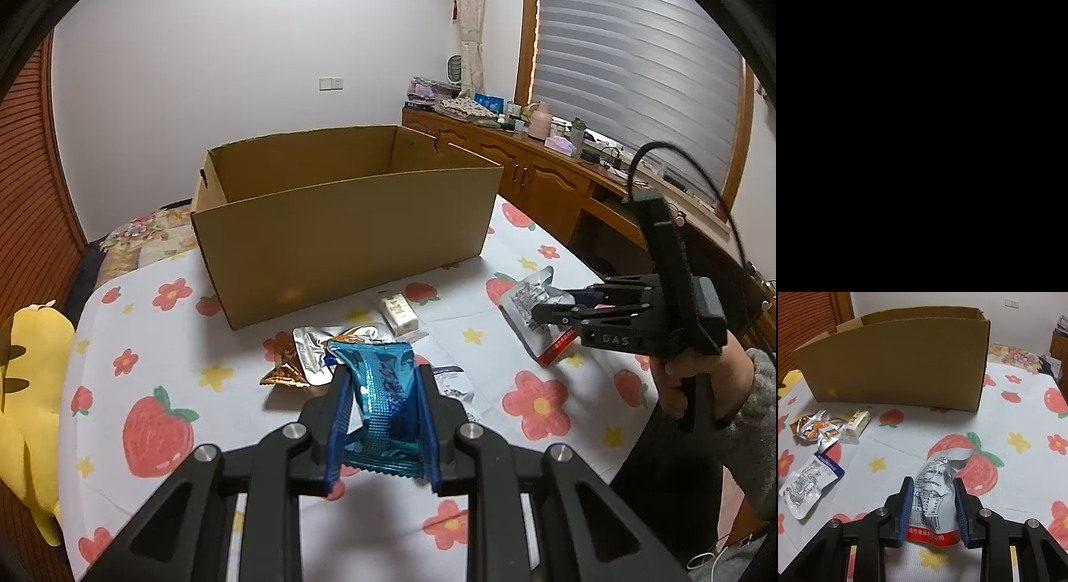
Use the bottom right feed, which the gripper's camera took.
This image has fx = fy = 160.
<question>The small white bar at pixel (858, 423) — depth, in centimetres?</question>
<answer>19.4 cm.</answer>
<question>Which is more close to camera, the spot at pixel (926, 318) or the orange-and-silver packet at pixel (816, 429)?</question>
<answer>The spot at pixel (926, 318).</answer>
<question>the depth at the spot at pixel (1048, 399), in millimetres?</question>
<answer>210 mm.</answer>
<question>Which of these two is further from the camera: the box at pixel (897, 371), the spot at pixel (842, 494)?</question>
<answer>The box at pixel (897, 371).</answer>
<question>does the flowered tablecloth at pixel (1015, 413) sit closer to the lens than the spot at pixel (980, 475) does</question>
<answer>No.</answer>
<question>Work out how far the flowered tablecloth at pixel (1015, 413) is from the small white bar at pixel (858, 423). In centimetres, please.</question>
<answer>21.4 cm.</answer>
